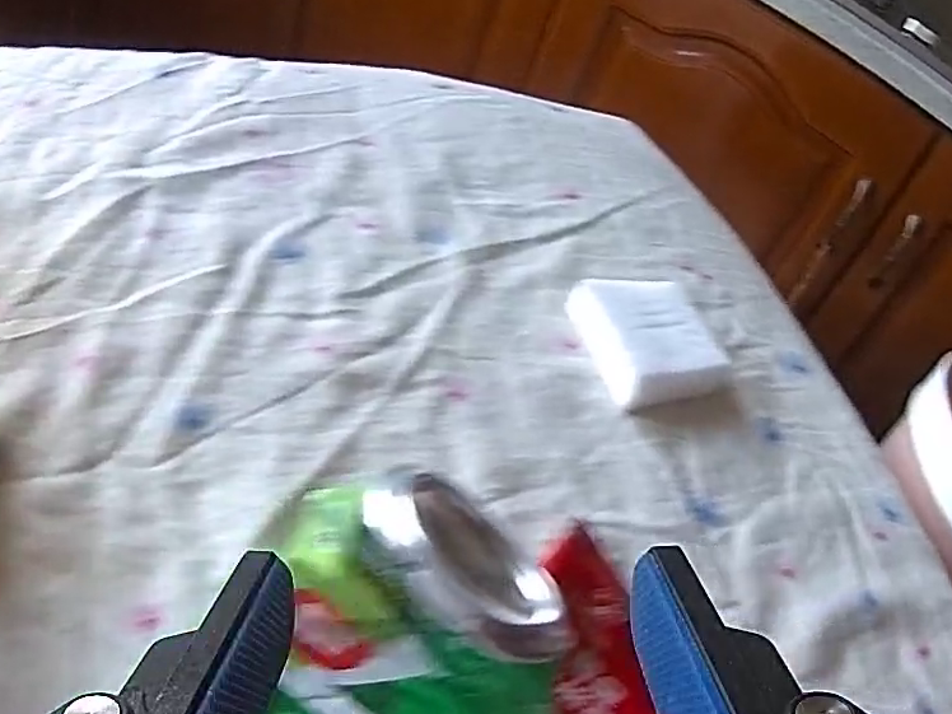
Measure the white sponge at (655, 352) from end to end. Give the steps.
Actual span ≈ 6.3 cm
Edge pixels: (613, 280), (682, 399)
Span in the image = √((682 - 613)² + (399 - 280)²) = 138 px
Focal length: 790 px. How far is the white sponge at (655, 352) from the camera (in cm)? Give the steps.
Distance from the camera = focal length · actual span / span in the image = 790 · 6.3 / 138 = 36.1 cm
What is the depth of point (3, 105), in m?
0.343
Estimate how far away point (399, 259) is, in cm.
34.9
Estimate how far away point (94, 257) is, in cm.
29.3
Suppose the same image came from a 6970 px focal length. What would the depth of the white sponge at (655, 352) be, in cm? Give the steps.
Distance from the camera = focal length · actual span / span in the image = 6970 · 6.3 / 138 = 318.2 cm
